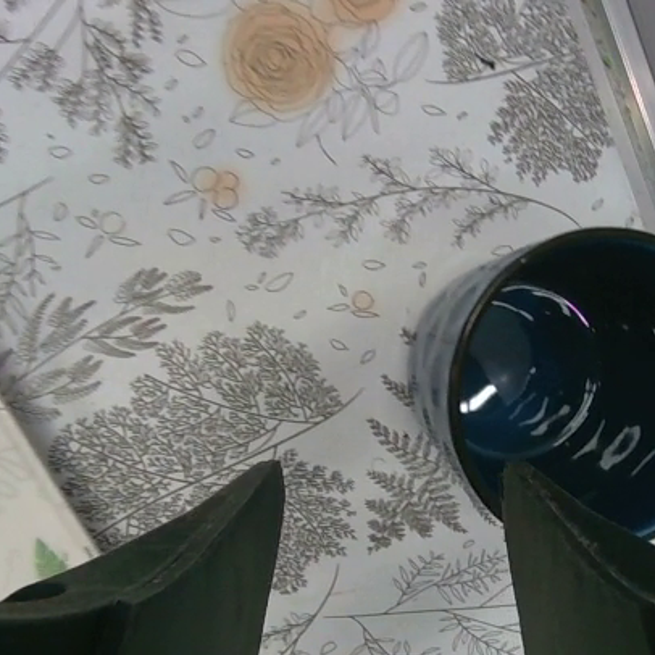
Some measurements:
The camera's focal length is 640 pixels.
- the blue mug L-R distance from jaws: right by 0.076 meters
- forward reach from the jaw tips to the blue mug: 0.087 meters
